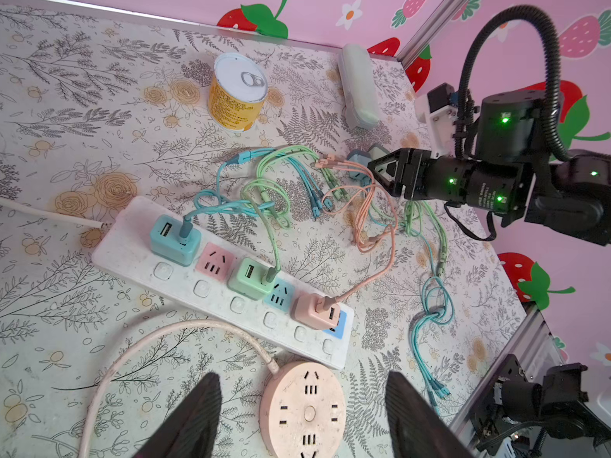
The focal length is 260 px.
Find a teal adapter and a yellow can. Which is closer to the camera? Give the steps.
Teal adapter: pixel (167, 246), depth ~ 23.4 cm
Yellow can: pixel (240, 79), depth ~ 35.3 cm
Compare the depths: 23.4 < 35.3
Closer to the camera: teal adapter
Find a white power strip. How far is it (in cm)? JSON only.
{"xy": [124, 257], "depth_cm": 25.4}
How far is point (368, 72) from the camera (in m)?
0.55
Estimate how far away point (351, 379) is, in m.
0.36
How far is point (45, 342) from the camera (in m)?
0.23
